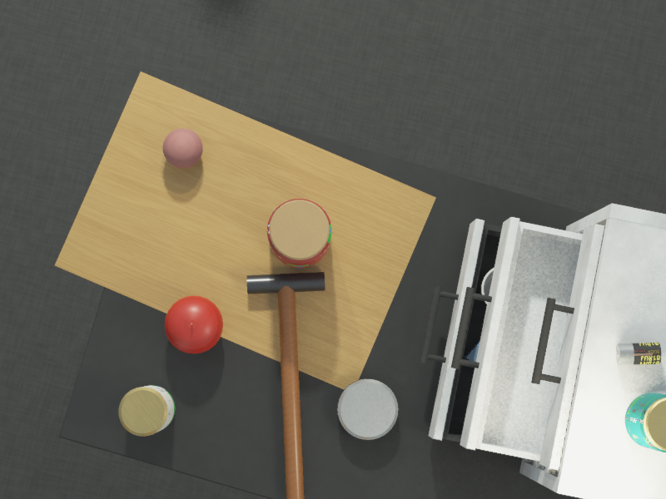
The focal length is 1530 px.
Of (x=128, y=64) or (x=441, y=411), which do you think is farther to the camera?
(x=128, y=64)

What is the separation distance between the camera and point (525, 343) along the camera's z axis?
81.38 inches

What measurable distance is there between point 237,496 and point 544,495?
84.4 centimetres

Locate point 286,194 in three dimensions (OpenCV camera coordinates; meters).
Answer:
(-0.066, -0.079, 2.201)

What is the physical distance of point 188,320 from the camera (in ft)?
6.927

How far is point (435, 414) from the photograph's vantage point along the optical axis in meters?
2.113

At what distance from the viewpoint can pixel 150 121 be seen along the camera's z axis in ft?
7.236

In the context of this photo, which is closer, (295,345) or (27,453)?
(295,345)

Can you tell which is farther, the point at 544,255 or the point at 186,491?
the point at 186,491

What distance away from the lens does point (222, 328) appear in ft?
7.052

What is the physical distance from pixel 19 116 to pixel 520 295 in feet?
4.039

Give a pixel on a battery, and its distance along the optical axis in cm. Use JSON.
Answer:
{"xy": [638, 353], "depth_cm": 183.7}

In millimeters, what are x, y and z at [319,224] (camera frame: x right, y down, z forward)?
(-18, -33, 2059)

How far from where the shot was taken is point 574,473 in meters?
1.851

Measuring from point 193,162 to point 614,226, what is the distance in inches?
24.47

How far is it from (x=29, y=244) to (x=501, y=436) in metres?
1.182

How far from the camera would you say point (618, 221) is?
187.4 cm

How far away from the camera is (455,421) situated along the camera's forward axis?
85.12 inches
